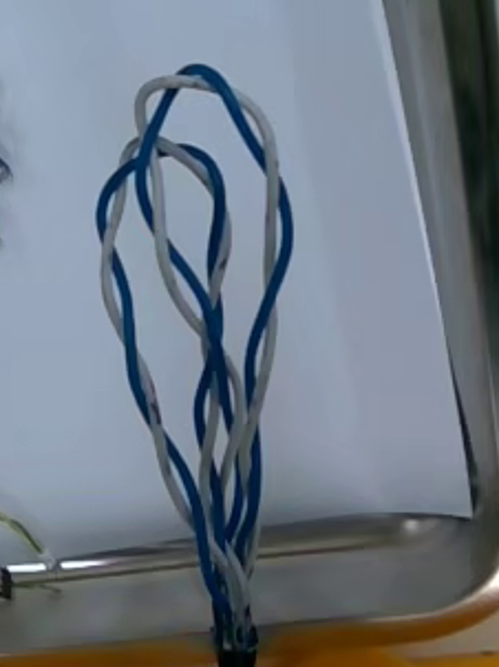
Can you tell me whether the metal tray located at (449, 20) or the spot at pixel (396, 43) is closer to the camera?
The metal tray located at (449, 20)
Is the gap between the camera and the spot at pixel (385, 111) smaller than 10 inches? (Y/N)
Y
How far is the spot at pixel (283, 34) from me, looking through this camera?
Around 8.4 inches
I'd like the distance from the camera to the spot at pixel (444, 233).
Around 8.9 inches
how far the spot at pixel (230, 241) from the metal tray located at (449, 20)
Around 3.2 inches
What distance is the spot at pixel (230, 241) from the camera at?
Around 9.2 inches
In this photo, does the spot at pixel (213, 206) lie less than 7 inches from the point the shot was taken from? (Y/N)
N
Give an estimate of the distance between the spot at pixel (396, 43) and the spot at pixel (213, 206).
Around 2.5 inches
